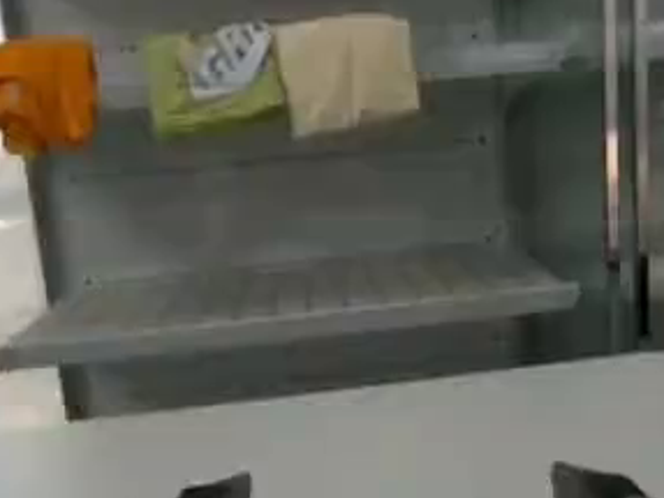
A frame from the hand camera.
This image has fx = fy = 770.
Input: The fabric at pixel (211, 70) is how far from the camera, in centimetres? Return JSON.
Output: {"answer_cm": 108.1}
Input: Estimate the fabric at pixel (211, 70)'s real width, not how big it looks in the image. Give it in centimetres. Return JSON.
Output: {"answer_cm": 17.9}
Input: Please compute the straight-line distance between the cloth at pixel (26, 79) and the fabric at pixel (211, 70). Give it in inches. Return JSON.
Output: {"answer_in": 9.9}
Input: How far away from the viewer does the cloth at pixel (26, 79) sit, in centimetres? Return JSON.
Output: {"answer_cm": 105.1}
